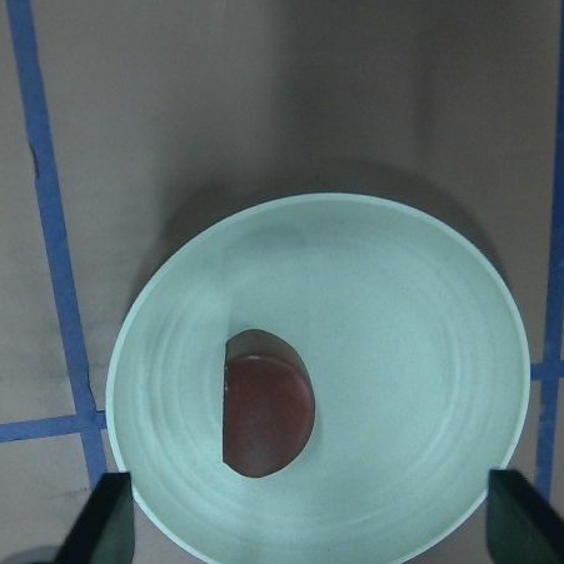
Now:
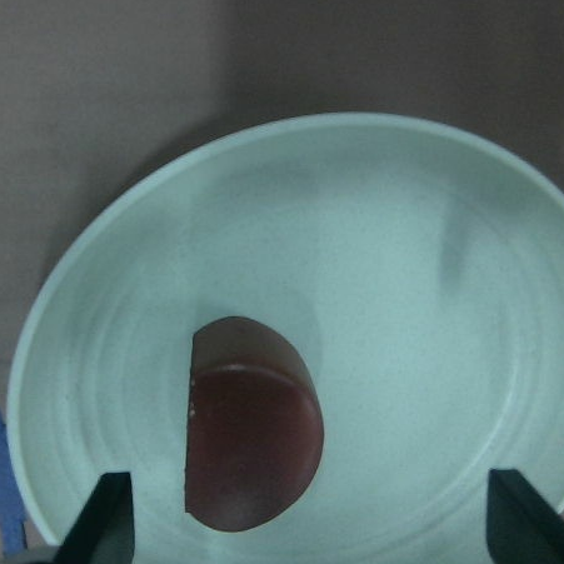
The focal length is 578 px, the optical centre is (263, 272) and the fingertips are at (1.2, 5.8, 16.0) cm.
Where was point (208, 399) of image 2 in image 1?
[236, 379]
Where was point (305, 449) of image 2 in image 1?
[303, 418]
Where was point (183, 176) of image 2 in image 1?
[217, 236]
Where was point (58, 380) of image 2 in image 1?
[136, 376]
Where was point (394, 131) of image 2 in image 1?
[354, 204]
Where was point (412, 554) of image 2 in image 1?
[393, 514]
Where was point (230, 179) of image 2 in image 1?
[248, 237]
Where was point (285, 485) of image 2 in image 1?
[290, 443]
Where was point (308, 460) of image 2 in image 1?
[305, 426]
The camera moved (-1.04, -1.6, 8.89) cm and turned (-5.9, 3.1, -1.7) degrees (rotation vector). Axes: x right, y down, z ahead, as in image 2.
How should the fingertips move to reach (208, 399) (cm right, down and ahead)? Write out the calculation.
Match in image 1: (236, 379)
Lens distortion: small
Without the rotation = (236, 379) rotated by (5.9, -3.1, 1.7) degrees = (203, 317)
Disparity in y = 317 - 399 = -82 px
Pixels from centre = 317 - 272 = 45 px
Depth = (focal length * move down - pixels from centre * move ahead) / disparity = (578 * (-1.6) - 45 * 8.89) / (-82) = (-924.8 - 400.05) / (-82) = -1324.85 / (-82) = 16.2 cm
Right of the camera = (x - centre x) * depth / focal length = (208 - 263) * 16.2 / 578 = -1.5 cm
Down from the camera = (y - centre y) * depth / focal length = (399 - 272) * 16.2 / 578 = 3.6 cm
From the fingertips = (right, down, depth) - fingertips = (-1.5, 3.6, 16.2) - (1.2, 5.8, 16.0) = (-2.7, -2.2, 0.2) cm
Would the fingertips close on that exact spot? no
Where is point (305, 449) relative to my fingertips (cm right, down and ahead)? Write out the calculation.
Match in image 1: (303, 418)
Lens distortion: small
Without the rotation = (303, 418) rotated by (5.9, -3.1, 1.7) degrees = (268, 356)
Disparity in y = 356 - 449 = -93 px
Pixels from centre = 356 - 272 = 84 px
Depth = (focal length * move down - pixels from centre * move ahead) / disparity = (578 * (-1.6) - 84 * 8.89) / (-93) = (-924.8 - 746.76) / (-93) = -1671.56 / (-93) = 18.0 cm
Right of the camera = (x - centre x) * depth / focal length = (305 - 263) * 18.0 / 578 = 1.3 cm
Down from the camera = (y - centre y) * depth / focal length = (449 - 272) * 18.0 / 578 = 5.5 cm
From the fingertips = (right, down, depth) - fingertips = (1.3, 5.5, 18.0) - (1.2, 5.8, 16.0) = (0.1, -0.3, 2.0) cm
Would the fingertips close on that exact spot? no
